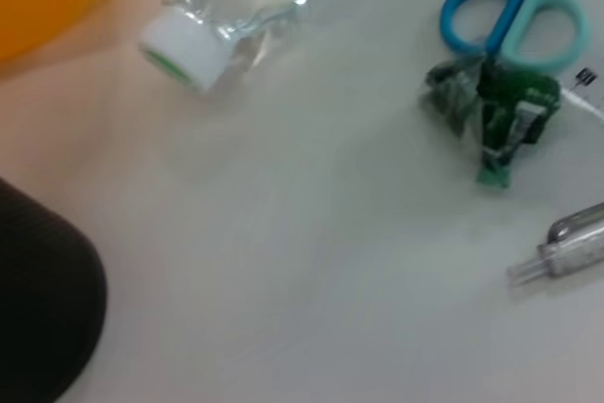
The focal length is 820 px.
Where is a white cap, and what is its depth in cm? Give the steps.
Location: (180, 43)
Edge pixels: (151, 25), (223, 71)
Size in the image = √((223 - 151)² + (71 - 25)²) = 85 px
Physical size ≈ 3.0 cm
Depth = focal length · physical size / size in the image = 820 · 3.0 / 85 = 28.9 cm
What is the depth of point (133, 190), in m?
0.313
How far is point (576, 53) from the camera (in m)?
0.285
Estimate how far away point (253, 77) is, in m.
0.322
